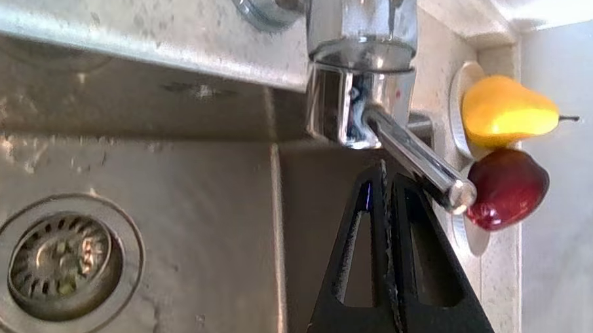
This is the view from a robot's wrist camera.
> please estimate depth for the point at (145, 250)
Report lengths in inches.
The point at (145, 250) has a depth from the camera of 17 in.
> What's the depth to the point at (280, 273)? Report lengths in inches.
The z-distance from the camera to the point at (280, 273) is 21 in.
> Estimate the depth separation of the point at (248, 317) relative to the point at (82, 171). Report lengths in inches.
The depth gap between the point at (82, 171) and the farther point at (248, 317) is 5 in.
